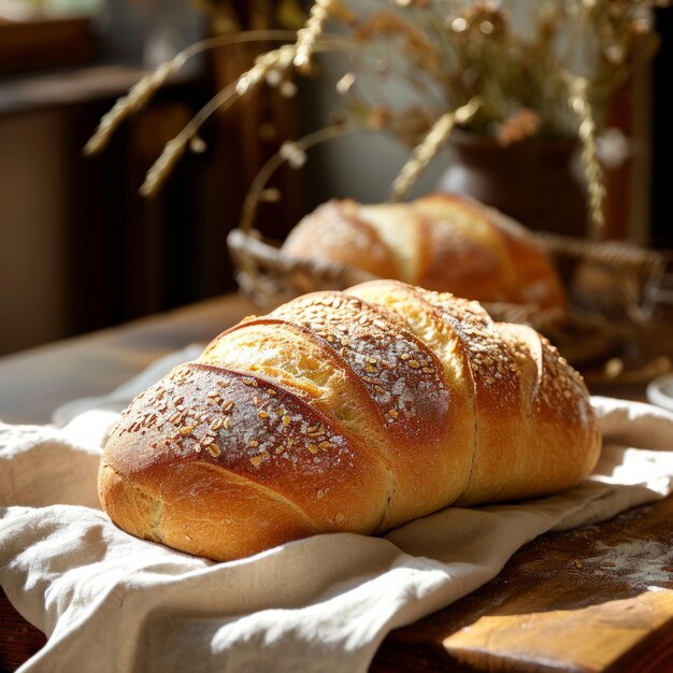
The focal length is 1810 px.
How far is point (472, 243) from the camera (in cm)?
137.8
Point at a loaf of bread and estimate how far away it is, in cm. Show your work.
Position in the image: (344, 423)
Opposite edges: (103, 466), (581, 384)
Apparent size = sqrt((581 - 103)^2 + (466 - 384)^2) = 485 px
True size ≈ 26.4 cm
Depth = focal length * true size / apparent size = 1810 * 26.4 / 485 = 98.5 cm
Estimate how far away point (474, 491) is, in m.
1.021
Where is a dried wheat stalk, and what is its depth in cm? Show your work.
Position in the image: (431, 146)
Opposite edges: (390, 197), (474, 97)
Apparent size = sqrt((474 - 390)^2 + (197 - 97)^2) = 131 px
True size ≈ 9.8 cm
Depth = focal length * true size / apparent size = 1810 * 9.8 / 131 = 135.4 cm
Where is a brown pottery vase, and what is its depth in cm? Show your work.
Position in the image: (520, 181)
Opposite edges: (449, 146), (586, 205)
Apparent size = sqrt((586 - 449)^2 + (205 - 146)^2) = 149 px
True size ≈ 12.3 cm
Depth = focal length * true size / apparent size = 1810 * 12.3 / 149 = 149.4 cm
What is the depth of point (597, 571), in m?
0.977
